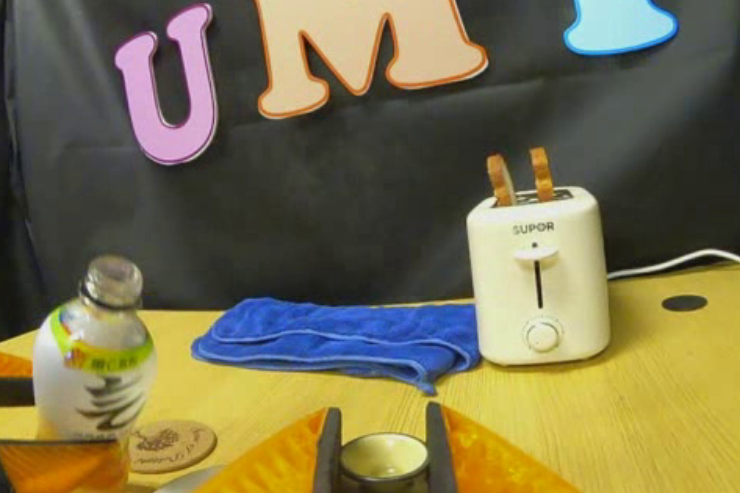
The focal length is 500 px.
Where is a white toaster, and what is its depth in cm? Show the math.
Pixel: (532, 235)
Edges: (473, 284), (606, 270)
Size in the image = sqrt((606 - 473)^2 + (284 - 270)^2) = 134 px
True size ≈ 12.3 cm
Depth = focal length * true size / size in the image = 500 * 12.3 / 134 = 45.9 cm
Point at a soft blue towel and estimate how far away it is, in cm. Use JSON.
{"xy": [407, 345], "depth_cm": 48.7}
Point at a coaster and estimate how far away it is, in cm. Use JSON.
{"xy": [171, 443], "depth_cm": 34.1}
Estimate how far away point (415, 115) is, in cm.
77.3
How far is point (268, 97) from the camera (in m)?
0.829
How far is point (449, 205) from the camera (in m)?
0.784
